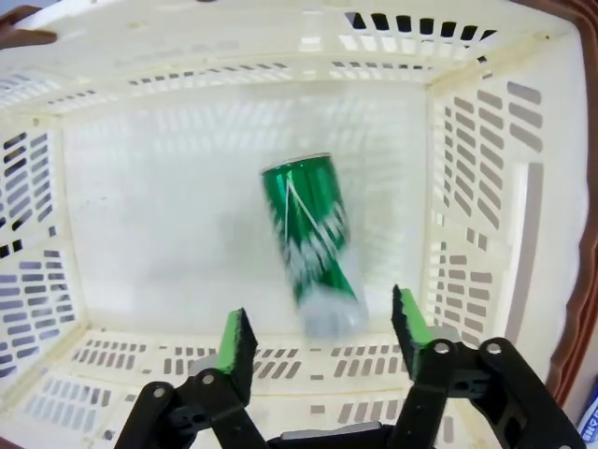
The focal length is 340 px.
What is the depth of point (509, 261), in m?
0.165
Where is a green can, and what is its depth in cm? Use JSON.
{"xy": [308, 234], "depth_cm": 24.5}
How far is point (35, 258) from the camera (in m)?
0.248
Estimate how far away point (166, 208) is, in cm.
29.5
